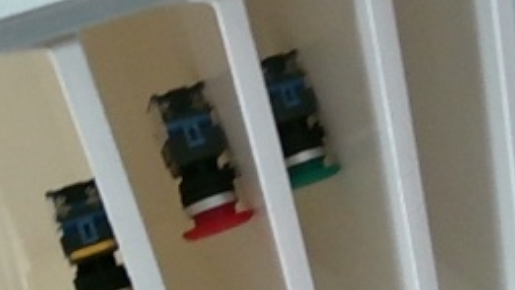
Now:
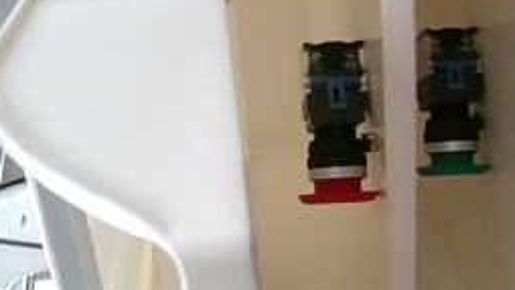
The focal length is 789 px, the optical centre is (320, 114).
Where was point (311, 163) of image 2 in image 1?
[185, 201]
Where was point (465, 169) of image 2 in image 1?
[319, 174]
